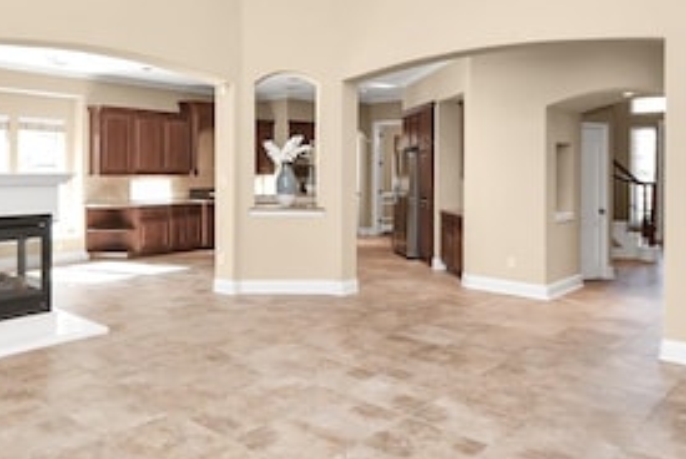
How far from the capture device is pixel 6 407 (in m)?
3.49

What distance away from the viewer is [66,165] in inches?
370

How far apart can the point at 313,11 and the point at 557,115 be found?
295 cm

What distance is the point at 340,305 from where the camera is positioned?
21.5 feet

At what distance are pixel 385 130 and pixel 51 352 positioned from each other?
9.93 meters

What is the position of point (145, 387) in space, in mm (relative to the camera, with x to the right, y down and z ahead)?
(-1261, 970, 3922)

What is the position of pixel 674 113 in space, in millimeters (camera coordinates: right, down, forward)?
(2291, -865, 4869)

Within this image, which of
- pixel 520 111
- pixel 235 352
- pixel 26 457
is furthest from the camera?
pixel 520 111

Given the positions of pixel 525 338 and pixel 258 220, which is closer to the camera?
pixel 525 338

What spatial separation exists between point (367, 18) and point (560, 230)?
3229 millimetres

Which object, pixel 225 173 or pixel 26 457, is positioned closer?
pixel 26 457

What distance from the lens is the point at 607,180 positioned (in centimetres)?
898

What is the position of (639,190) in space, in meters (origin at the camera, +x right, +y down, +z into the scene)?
(5.02, -0.78, 12.02)

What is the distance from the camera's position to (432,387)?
4.20 metres

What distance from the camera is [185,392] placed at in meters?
3.87

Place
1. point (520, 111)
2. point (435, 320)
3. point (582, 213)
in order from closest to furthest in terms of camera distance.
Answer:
point (435, 320)
point (520, 111)
point (582, 213)

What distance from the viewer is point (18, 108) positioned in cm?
863

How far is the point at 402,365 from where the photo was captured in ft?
15.2

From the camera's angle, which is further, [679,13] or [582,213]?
[582,213]

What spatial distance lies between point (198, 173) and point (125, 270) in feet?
10.3

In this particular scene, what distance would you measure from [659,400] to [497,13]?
318 cm

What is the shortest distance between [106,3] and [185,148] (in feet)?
18.4

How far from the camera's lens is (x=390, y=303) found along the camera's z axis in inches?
267
